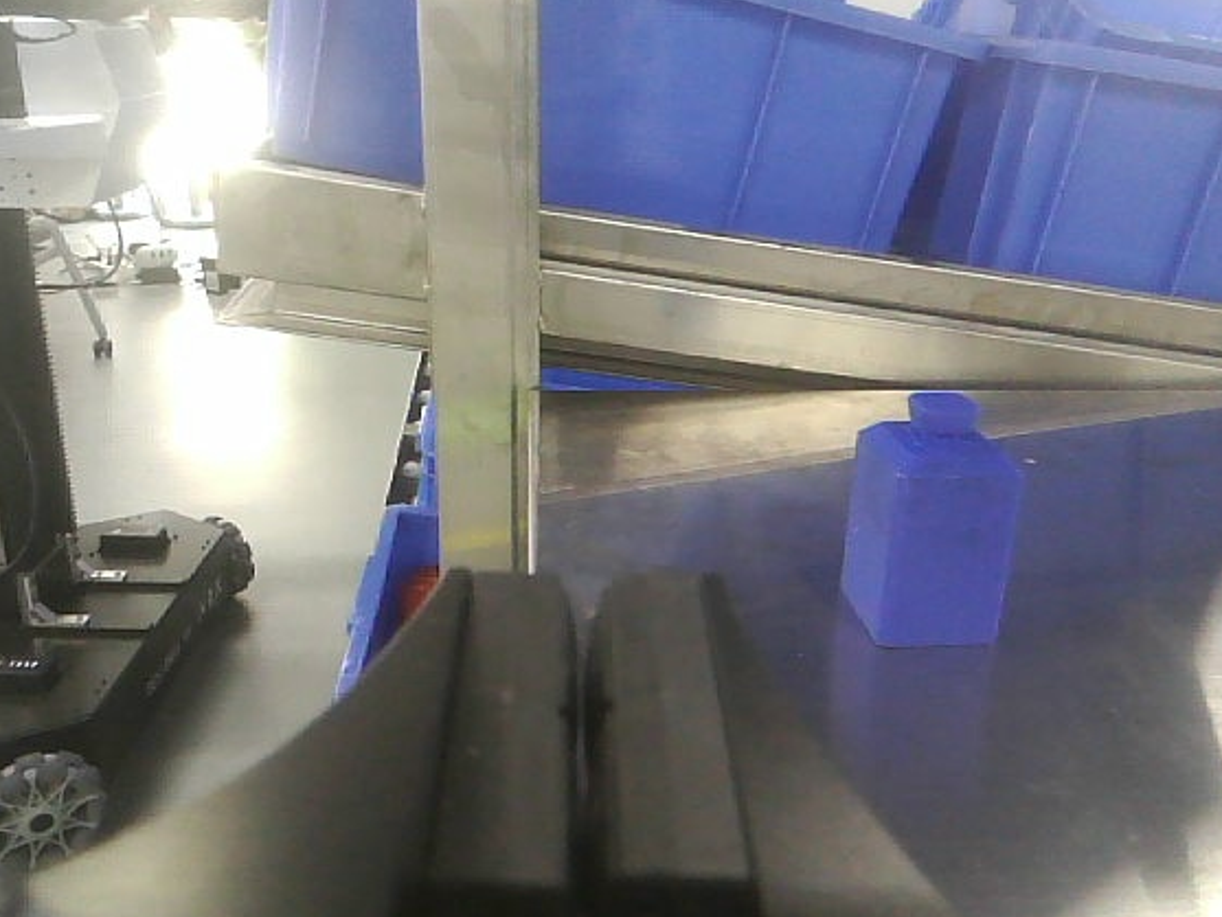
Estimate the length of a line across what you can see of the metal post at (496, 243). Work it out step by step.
True size ~ 6.1 cm
Opposite edges: (428, 243), (536, 243)
Size in pixels = 536 - 428 = 108 px
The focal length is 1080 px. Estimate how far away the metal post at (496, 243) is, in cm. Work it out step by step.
Distance = focal length * true size / size in pixels = 1080 * 6.1 / 108 = 61.0 cm
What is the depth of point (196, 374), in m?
3.114
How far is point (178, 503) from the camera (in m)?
2.287
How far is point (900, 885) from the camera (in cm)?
6.6
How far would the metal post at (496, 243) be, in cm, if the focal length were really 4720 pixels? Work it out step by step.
Distance = focal length * true size / size in pixels = 4720 * 6.1 / 108 = 266.6 cm
